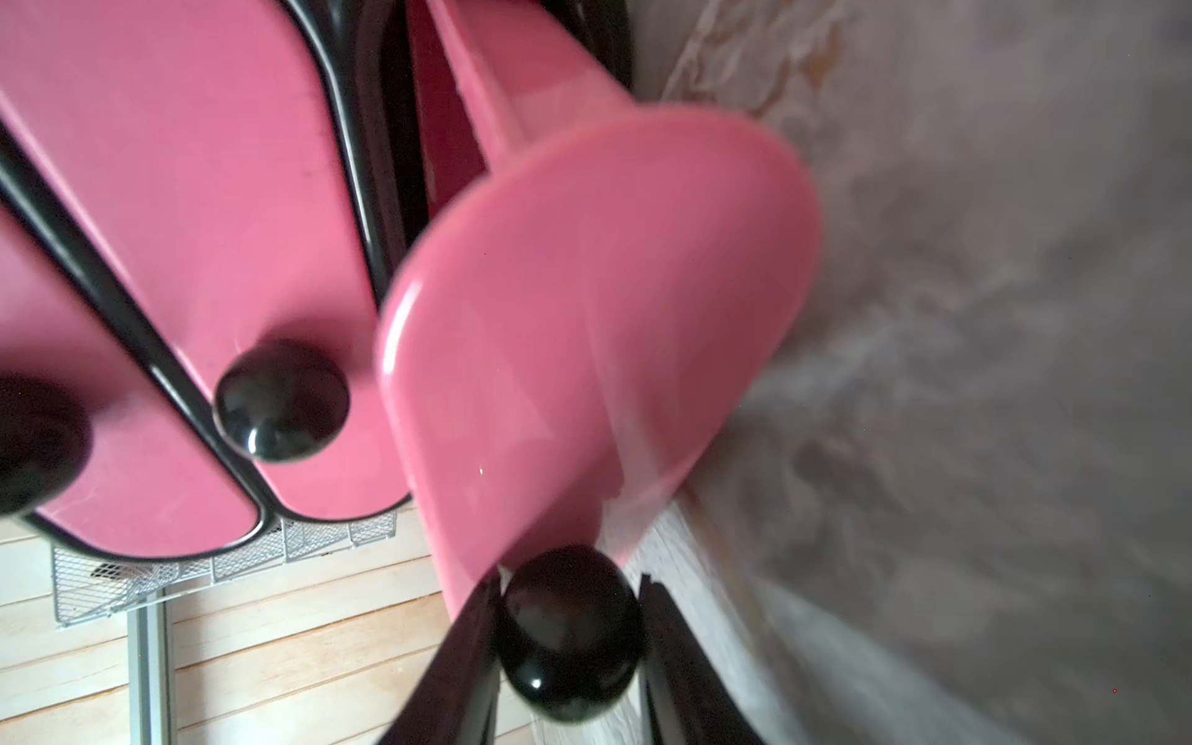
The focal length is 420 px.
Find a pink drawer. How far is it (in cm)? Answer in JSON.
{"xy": [163, 104], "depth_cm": 7.4}
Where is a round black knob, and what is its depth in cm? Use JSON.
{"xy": [568, 627], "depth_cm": 7.1}
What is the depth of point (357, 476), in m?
0.17
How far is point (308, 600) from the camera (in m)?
0.57
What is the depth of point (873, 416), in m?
0.06
